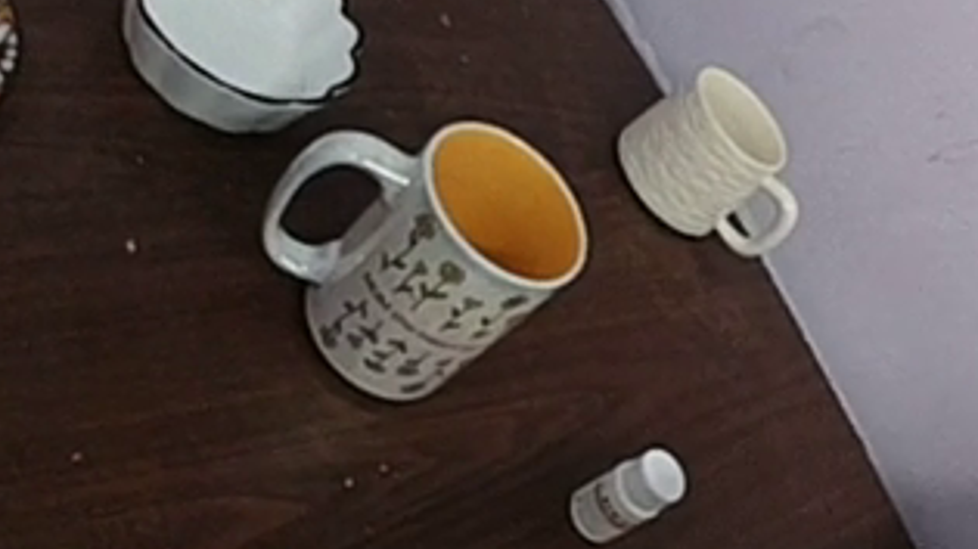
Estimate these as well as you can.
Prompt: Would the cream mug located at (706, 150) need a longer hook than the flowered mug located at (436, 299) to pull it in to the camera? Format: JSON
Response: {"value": "yes"}

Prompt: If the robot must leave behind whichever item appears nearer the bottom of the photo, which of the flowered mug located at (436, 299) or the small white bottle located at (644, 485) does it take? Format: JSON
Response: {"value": "the flowered mug"}

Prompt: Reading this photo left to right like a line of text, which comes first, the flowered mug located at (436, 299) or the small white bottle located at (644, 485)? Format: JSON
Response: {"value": "the flowered mug"}

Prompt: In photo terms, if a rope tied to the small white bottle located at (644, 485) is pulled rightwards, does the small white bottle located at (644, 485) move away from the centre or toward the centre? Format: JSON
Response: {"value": "away from the centre"}

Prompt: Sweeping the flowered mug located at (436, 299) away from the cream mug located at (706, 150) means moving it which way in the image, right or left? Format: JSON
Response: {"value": "left"}

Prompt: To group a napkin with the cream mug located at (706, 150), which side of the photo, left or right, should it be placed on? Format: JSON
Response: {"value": "right"}

